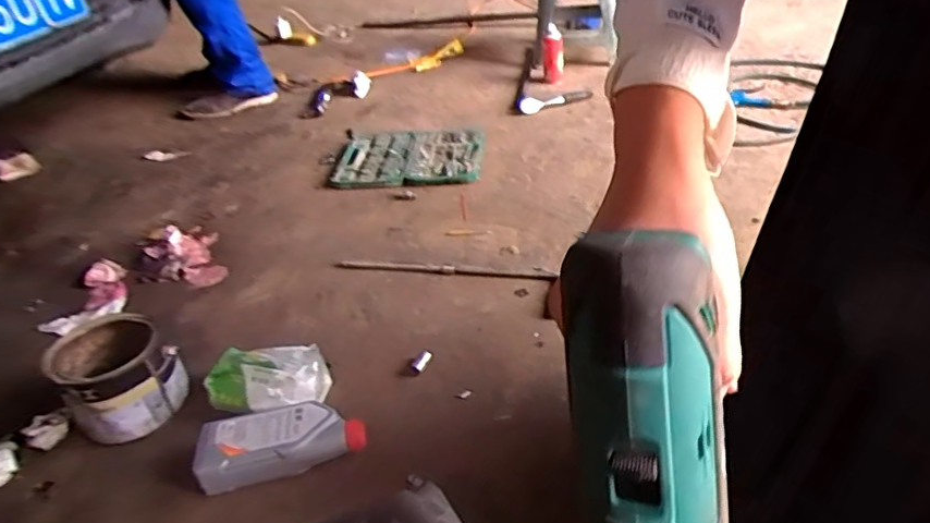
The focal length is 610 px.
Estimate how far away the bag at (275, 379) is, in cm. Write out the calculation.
Edge pixels: (202, 384), (332, 379)
Real size ≈ 21.6 cm
Size in pixels = √((332 − 202)² + (384 − 379)²) = 130 px
Distance = focal length × real size ÷ size in pixels = 610 × 21.6 ÷ 130 = 101.4 cm
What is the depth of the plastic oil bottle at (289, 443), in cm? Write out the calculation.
Edge pixels: (191, 466), (363, 423)
Real size ≈ 27.4 cm
Size in pixels = √((363 − 191)² + (466 − 423)²) = 177 px
Distance = focal length × real size ÷ size in pixels = 610 × 27.4 ÷ 177 = 94.4 cm
